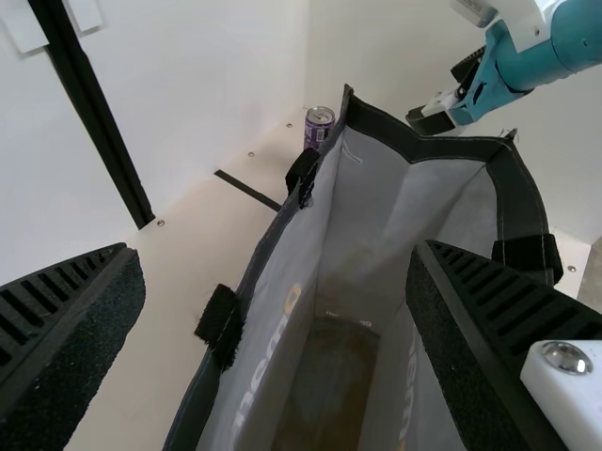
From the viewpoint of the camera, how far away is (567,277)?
26.15 inches

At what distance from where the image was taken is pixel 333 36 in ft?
2.54

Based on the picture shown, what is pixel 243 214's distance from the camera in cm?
72.5

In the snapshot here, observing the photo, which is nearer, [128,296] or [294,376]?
[128,296]

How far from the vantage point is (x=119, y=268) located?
0.10 m

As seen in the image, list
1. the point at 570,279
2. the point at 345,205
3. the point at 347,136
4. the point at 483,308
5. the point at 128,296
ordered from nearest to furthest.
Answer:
the point at 483,308 → the point at 128,296 → the point at 347,136 → the point at 345,205 → the point at 570,279

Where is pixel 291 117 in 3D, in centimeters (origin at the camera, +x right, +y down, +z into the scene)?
(-2.5, -25.6, 92.6)

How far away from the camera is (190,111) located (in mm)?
650

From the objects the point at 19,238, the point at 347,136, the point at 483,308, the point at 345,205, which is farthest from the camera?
the point at 19,238

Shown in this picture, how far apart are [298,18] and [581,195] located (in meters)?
0.65

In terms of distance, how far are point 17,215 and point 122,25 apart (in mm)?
291

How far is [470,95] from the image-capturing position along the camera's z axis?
33.2 cm

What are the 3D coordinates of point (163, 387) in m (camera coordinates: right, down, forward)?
(-0.196, 0.239, 0.517)

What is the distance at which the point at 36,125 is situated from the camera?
455 millimetres

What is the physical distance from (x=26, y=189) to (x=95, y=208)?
112 millimetres

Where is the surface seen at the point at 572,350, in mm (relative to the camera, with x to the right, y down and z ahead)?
(47, 23, 64)

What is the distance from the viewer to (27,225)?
0.51 metres

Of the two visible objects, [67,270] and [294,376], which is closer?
[67,270]

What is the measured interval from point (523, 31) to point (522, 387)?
31.7cm

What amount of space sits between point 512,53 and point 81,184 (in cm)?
56.9

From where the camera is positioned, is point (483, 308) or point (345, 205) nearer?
point (483, 308)

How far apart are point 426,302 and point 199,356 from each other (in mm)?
518

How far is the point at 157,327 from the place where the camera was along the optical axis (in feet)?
1.88
